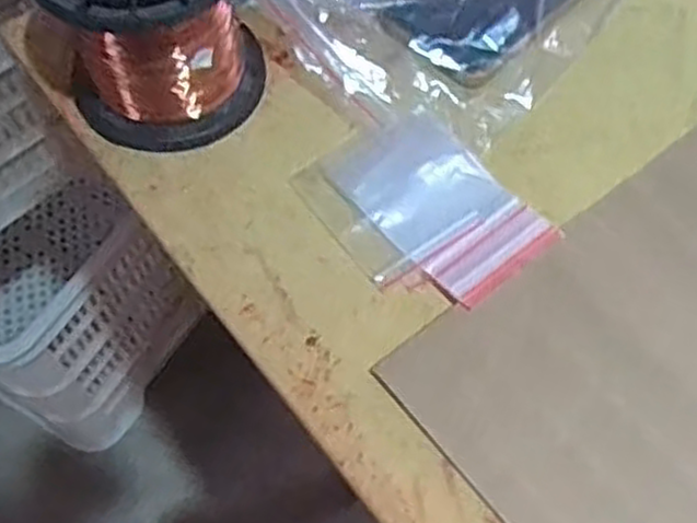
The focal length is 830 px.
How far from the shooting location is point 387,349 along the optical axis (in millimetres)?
370

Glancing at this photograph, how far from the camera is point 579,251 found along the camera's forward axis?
387 millimetres

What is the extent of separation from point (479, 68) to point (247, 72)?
12.1cm

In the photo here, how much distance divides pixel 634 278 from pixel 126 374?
82.5 cm

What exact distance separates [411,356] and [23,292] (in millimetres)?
1017

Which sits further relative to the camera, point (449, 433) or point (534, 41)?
point (534, 41)

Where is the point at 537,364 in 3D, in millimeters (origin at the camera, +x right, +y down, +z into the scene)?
(84, 46, 360)

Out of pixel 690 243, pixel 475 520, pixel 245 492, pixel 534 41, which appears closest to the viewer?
pixel 475 520

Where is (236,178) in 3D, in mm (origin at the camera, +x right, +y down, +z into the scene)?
(-55, -41, 425)

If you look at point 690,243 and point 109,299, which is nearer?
point 690,243

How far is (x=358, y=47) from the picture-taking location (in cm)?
42.4

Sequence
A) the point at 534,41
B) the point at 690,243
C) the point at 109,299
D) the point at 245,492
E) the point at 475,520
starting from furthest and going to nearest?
the point at 245,492, the point at 109,299, the point at 534,41, the point at 690,243, the point at 475,520

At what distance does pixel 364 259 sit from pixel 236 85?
0.390 ft

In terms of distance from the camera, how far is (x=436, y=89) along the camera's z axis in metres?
0.431

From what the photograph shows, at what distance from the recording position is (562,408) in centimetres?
35.1

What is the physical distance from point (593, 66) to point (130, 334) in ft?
2.448

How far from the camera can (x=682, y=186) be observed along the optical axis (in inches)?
16.12

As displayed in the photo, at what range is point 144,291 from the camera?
1.030 m

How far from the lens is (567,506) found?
0.328 m

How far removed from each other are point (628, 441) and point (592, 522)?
4.0cm

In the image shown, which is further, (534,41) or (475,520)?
(534,41)

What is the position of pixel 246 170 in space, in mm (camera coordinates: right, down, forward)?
(-50, -45, 429)

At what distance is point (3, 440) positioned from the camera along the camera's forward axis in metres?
1.130
